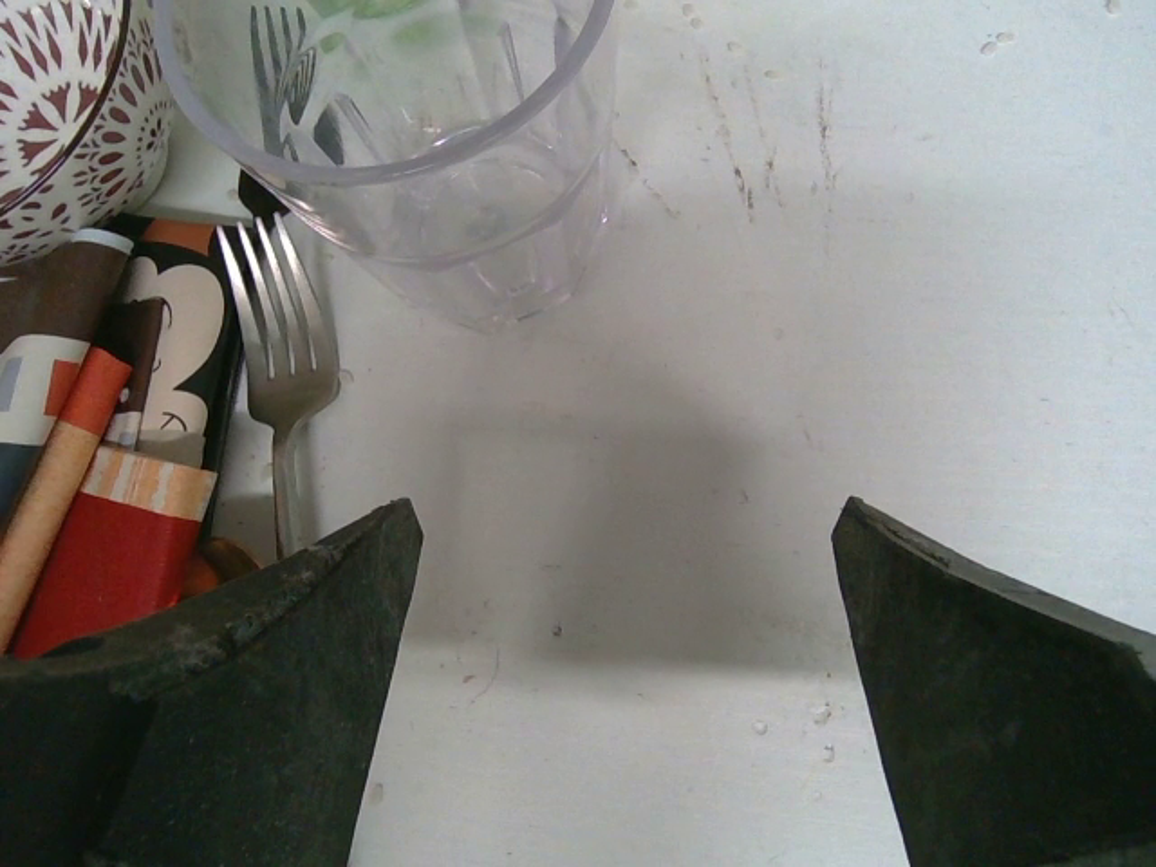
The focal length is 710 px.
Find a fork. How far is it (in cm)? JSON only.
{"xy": [286, 333], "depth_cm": 19.8}
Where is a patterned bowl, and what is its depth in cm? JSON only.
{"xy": [74, 154], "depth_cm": 16.1}
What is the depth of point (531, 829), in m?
0.165
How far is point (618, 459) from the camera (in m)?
0.184
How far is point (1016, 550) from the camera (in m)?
0.168
